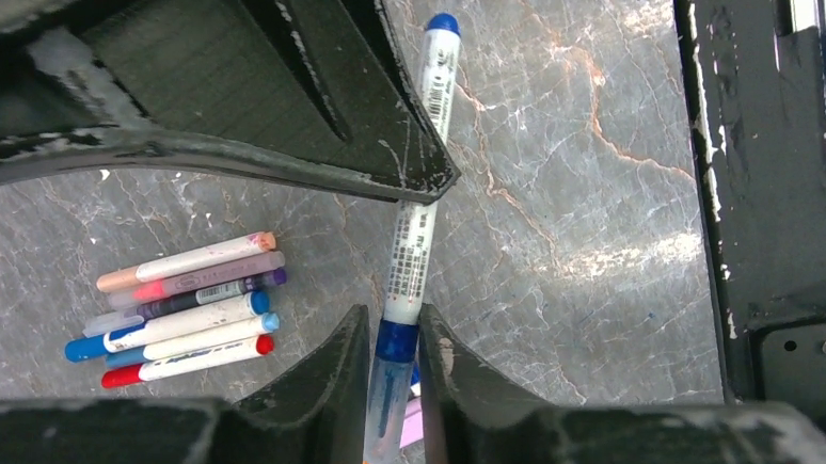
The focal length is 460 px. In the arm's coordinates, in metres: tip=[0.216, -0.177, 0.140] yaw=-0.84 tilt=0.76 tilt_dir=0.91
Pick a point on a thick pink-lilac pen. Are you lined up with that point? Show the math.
Thick pink-lilac pen: at (252, 266)
Spot straight below the gripper: (393, 314)
Offset right in the picture ~ -0.109 m
Offset up in the picture ~ -0.005 m, after correcting for the viewing angle (in raw pixels, the point is above the landing spot)
Picture right, in the arm's axes = (cos(yaw), sin(yaw)) = (cos(-0.84), sin(-0.84)) = (0.667, -0.745)
Picture up, in the arm's axes = (-sin(yaw), cos(yaw)) = (0.745, 0.667)
Move = offset right * picture right + offset up * picture up = -0.109 * (0.667, -0.745) + (-0.005) * (0.745, 0.667) = (-0.076, 0.078) m
Goal = tip + move = (0.216, -0.177) + (-0.076, 0.078) = (0.140, -0.099) m
Distance to move = sqrt((-0.076)**2 + 0.078**2) = 0.109 m
Lined up (within 0.02 m)? 0.109 >= 0.02, so no
